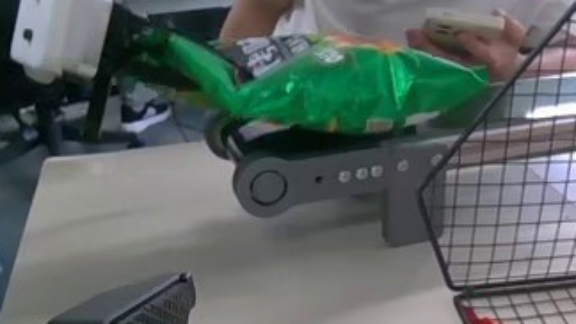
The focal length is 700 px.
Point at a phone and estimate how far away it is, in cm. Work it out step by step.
Pixel: (443, 25)
Opposite edges: (423, 27), (499, 37)
Apparent size = √((499 − 423)² + (37 − 27)²) = 77 px
Actual size ≈ 8.7 cm
Distance = focal length × actual size / apparent size = 700 × 8.7 / 77 = 79.1 cm
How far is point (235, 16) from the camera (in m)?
0.944
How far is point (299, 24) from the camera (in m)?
0.932
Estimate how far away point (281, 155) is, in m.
0.421
